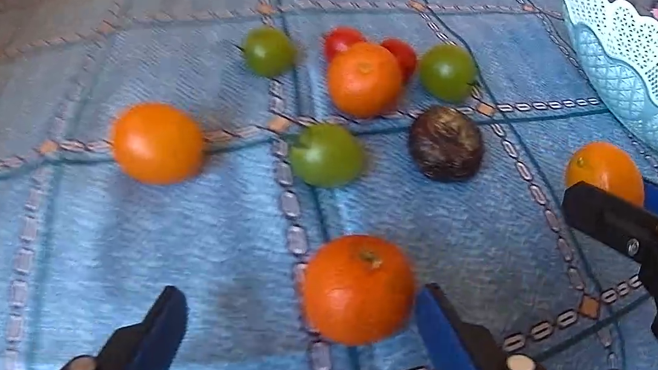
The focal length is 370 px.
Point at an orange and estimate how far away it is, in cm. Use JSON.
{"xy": [360, 282], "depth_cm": 10.8}
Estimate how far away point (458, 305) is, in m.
0.134
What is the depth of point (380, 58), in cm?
17.2
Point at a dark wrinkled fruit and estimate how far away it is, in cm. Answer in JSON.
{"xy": [444, 137], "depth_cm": 15.8}
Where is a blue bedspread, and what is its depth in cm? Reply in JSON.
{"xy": [1, 246], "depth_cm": 13.5}
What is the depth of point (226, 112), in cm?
19.1
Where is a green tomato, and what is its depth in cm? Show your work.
Pixel: (327, 156)
Opposite edges: (289, 155), (364, 155)
Apparent size = 364 − 289 = 75 px
Real size ≈ 3.2 cm
Distance from the camera = focal length × real size / apparent size = 370 × 3.2 / 75 = 15.8 cm
